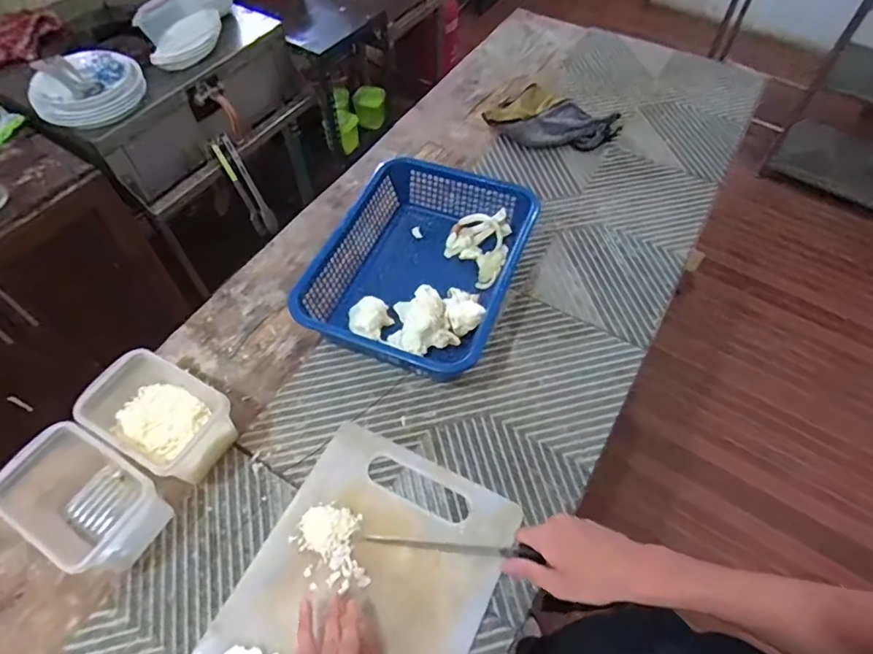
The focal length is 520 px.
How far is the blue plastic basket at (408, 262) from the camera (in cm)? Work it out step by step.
Opposite edges: (451, 168), (375, 357)
Actual size ≈ 29.5 cm
Apparent size = √((451 − 375)² + (357 − 168)²) = 204 px
Distance = focal length × actual size ÷ apparent size = 520 × 29.5 ÷ 204 = 75.2 cm
